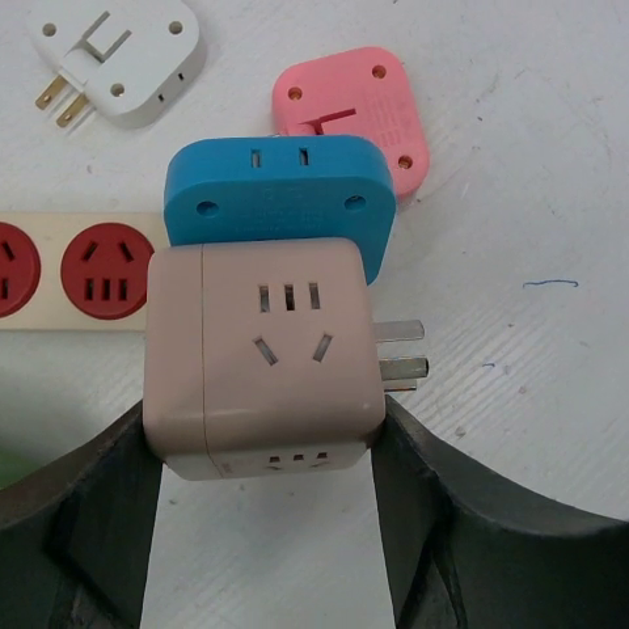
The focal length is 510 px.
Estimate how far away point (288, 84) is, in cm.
20.9
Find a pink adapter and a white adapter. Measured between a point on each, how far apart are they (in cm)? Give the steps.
Pink adapter: at (353, 92), depth ~ 20.8 cm
White adapter: at (129, 55), depth ~ 21.1 cm
Offset in the image plane ~ 9.4 cm
Depth offset = 21.1 - 20.8 = 0.3 cm
Straight-line distance = sqrt(offset in the image plane**2 + depth offset**2) = sqrt(9.4**2 + 0.3**2) = 9.4 cm
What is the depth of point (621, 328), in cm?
21.6
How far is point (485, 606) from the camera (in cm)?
6.1
